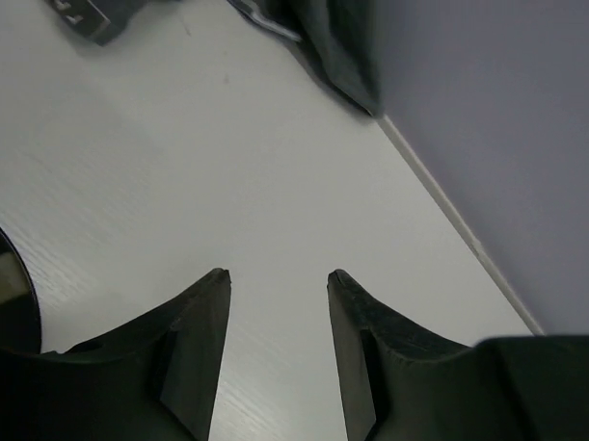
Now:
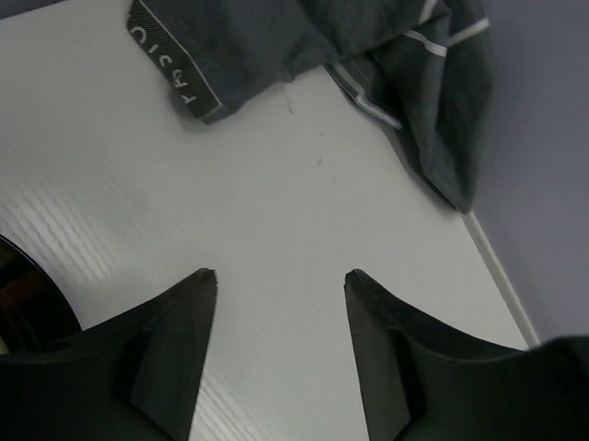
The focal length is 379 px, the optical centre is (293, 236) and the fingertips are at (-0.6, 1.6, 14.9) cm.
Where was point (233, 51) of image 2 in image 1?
out of view
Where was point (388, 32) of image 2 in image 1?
out of view
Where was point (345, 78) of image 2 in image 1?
out of view
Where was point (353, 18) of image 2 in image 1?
out of view
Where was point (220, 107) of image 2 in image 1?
[108, 23]
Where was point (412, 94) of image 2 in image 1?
[301, 1]
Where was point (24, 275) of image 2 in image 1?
out of view
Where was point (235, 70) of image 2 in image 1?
out of view
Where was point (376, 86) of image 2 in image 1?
[270, 2]
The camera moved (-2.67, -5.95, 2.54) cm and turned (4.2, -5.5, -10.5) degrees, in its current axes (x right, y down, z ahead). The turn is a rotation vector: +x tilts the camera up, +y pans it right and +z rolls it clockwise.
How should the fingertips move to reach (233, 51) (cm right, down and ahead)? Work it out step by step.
Same point in image 1: out of view, so can't triangulate
Estimated depth ≈ 26.3 cm
Right of the camera ≈ -4.2 cm
Down from the camera ≈ -13.0 cm
From the fingertips = (right, down, depth) - fingertips = (-4.2, -13.0, 26.3) - (-0.6, 1.6, 14.9) = (-3.6, -14.6, 11.4) cm
Between the fingers? no
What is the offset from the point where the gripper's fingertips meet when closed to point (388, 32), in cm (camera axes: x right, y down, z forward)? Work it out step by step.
Same point in image 1: out of view, so can't triangulate
Estimated depth ≈ 29.6 cm
Right of the camera ≈ 7.4 cm
Down from the camera ≈ -16.2 cm
From the fingertips = (right, down, depth) - fingertips = (7.4, -16.2, 29.6) - (-0.6, 1.6, 14.9) = (8.0, -17.8, 14.7) cm
Between the fingers? no
